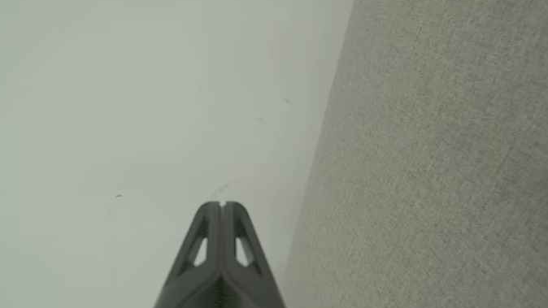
**The surface at [523, 171] or the surface at [119, 118], farther from camera?**
The surface at [119, 118]

**The surface at [79, 30] or the surface at [167, 143], farther from camera?**
The surface at [167, 143]

**Could you tell me how far apart the surface at [119, 118] and the surface at [79, 30] really are?**
11.3cm

**depth from camera for the surface at [41, 43]**
43.8cm

**From where this photo was taken, how far away is the surface at [82, 77]?**
45.9cm

